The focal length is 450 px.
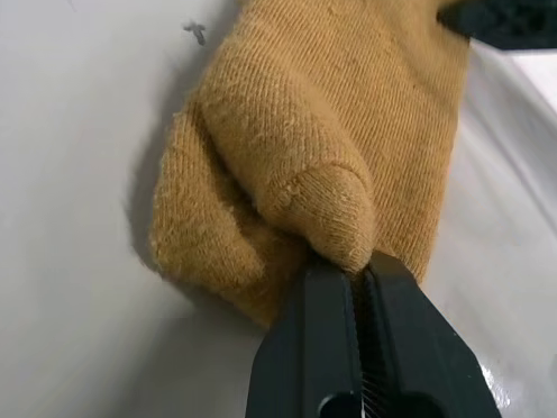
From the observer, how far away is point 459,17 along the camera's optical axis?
0.175 metres

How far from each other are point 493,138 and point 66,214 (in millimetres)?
193

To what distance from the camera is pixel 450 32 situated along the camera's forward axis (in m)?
0.181

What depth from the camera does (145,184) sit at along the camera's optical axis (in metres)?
0.098

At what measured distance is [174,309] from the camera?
90 mm

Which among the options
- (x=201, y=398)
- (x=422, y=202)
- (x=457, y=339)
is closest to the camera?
(x=457, y=339)

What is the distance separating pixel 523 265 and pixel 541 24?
9.7 centimetres

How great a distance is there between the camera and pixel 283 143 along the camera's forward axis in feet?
0.284

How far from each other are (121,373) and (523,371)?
130 mm

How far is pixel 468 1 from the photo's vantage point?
0.172 meters

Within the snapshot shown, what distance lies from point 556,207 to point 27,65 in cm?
22.6

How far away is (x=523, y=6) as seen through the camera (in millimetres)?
165

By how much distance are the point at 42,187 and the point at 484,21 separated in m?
0.173

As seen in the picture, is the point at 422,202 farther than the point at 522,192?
No

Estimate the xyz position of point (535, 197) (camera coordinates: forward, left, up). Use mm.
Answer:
(205, -124, 6)

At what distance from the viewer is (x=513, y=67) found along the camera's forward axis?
0.887 feet

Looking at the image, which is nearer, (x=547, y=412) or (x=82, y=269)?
(x=82, y=269)

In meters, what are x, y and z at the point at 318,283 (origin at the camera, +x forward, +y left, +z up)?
(0.077, -0.007, -0.013)

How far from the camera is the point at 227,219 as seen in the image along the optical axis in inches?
3.60

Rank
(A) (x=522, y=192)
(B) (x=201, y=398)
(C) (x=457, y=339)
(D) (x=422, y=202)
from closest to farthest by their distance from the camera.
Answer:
(C) (x=457, y=339) → (B) (x=201, y=398) → (D) (x=422, y=202) → (A) (x=522, y=192)

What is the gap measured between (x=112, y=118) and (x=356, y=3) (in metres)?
0.092

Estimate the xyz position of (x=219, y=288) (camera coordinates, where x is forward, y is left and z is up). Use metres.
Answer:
(0.090, 0.012, -0.016)

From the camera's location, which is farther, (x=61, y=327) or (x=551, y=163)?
(x=551, y=163)
